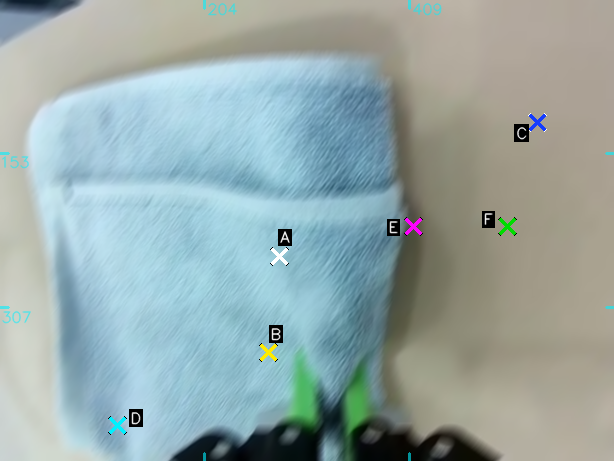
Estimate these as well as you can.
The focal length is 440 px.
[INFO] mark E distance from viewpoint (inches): 5.4
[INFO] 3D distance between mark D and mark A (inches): 5.8
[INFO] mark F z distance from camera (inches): 4.9
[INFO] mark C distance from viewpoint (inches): 4.4
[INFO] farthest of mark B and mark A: mark B
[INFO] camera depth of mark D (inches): 7.9
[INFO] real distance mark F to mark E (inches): 1.2
